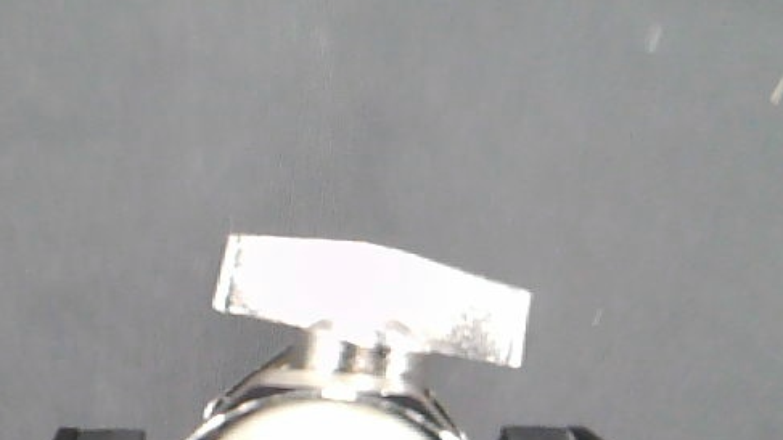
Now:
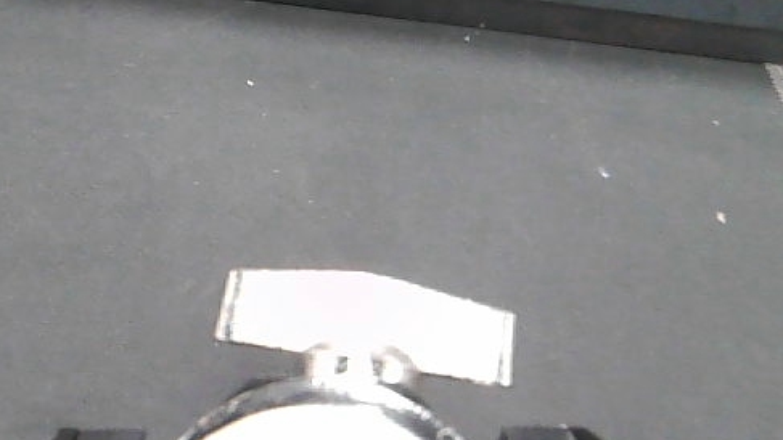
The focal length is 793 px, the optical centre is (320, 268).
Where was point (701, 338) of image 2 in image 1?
[744, 227]
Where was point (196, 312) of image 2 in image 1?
[211, 193]
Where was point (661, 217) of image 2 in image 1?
[712, 93]
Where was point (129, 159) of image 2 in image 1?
[134, 16]
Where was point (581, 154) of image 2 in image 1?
[630, 20]
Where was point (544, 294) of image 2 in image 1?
[580, 177]
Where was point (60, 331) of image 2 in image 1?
[65, 208]
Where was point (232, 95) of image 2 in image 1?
out of view
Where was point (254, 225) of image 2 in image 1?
[271, 95]
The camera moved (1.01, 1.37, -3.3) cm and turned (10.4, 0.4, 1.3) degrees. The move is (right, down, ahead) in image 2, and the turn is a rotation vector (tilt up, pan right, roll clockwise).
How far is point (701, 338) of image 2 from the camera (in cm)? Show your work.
Match in image 1: (744, 227)
Lens distortion: small
Corrected for the turn = (744, 227) rotated by (-10.4, -0.4, -1.3) degrees = (740, 362)
Parallax in x = 740 − 701 = 39 px
Pixels from centre = 740 − 320 = 420 px
Depth = (focal length × move right − pixels from centre × move ahead) / parallax = (793 × 1.01 − 420 × (-3.3)) / 39 = (800.93 − (-1386)) / 39 = 2186.93 / 39 = 56.1 cm
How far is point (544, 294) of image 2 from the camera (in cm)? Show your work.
Match in image 1: (580, 177)
Lens distortion: small
Corrected for the turn = (580, 177) rotated by (-10.4, -0.4, -1.3) degrees = (572, 316)
Parallax in x = 572 − 544 = 28 px
Pixels from centre = 572 − 320 = 252 px
Depth = (focal length × move right − pixels from centre × move ahead) / parallax = (793 × 1.01 − 252 × (-3.3)) / 28 = (800.93 − (-831.6)) / 28 = 1632.53 / 28 = 58.3 cm
